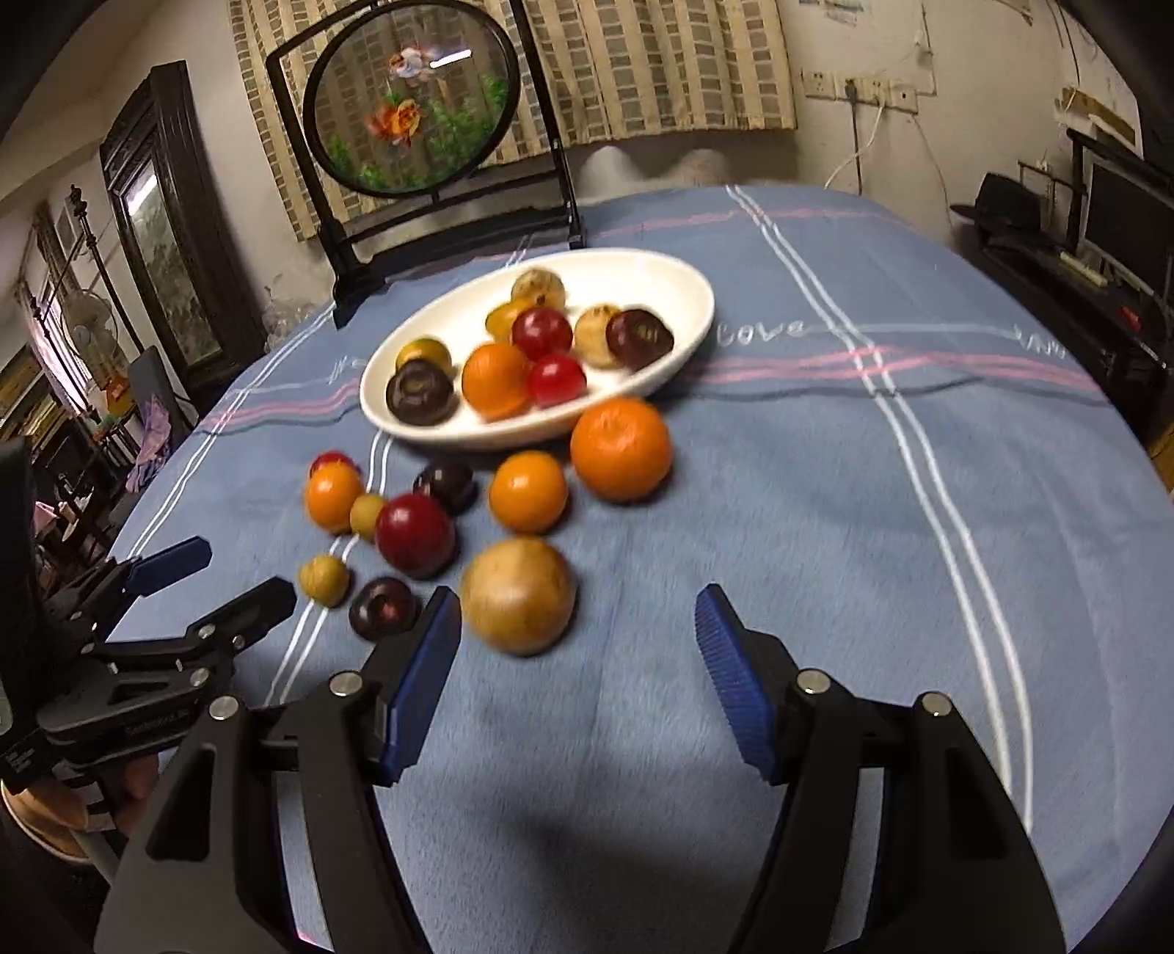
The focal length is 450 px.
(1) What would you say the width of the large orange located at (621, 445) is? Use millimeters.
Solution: My estimate is 44 mm.
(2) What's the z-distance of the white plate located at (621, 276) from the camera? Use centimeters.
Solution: Depth: 35.4 cm.
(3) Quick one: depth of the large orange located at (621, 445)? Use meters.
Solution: 0.189 m from the camera.
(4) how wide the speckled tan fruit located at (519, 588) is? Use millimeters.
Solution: Around 43 mm across.
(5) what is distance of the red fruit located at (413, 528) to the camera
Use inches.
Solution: The depth is 7.4 in.
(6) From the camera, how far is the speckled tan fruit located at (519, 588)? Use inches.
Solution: 6.0 in from the camera.
